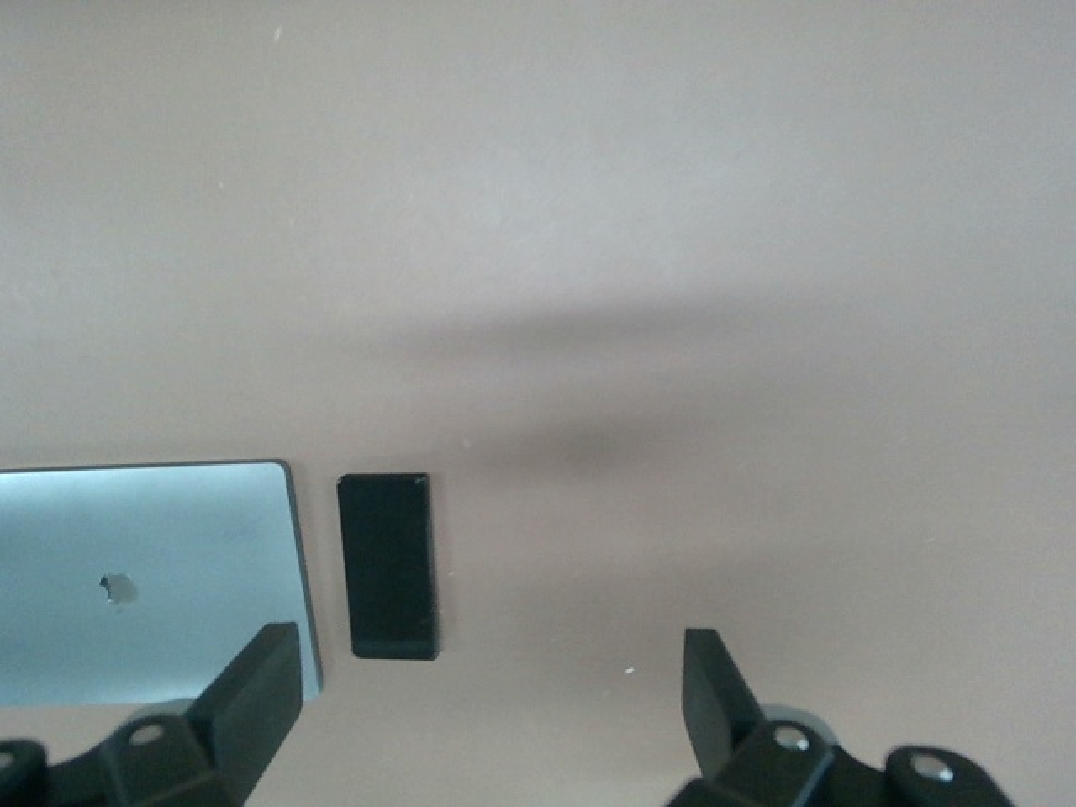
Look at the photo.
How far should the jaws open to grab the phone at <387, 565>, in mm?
Approximately 74 mm
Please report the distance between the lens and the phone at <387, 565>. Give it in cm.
Approximately 52.2 cm
